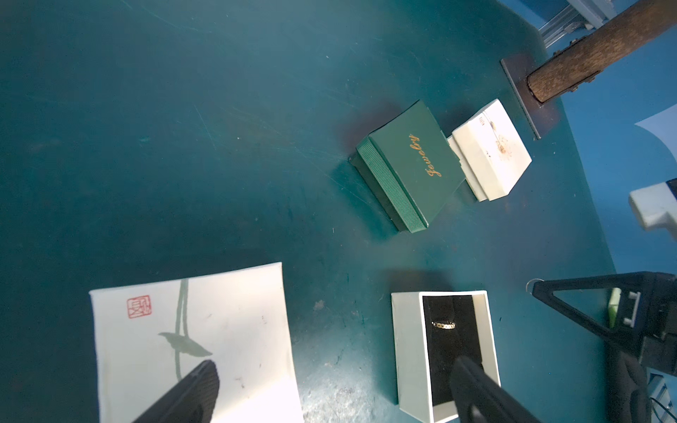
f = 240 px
Q: Does the direction the gripper faces take it within 3 cm of the lid at x=220, y=318? Answer yes or no.
A: No.
Q: Is the black insert at x=451, y=352 positioned less than 10 cm from the arm's fingertips? Answer yes or no.
A: No.
Q: If the hand keeps moving straight where it points, how far until the fingertips are level with the lid at x=220, y=318? Answer in a sentence.
A: The fingertips would come level with the lid at x=220, y=318 after a forward move of 2.6 cm.
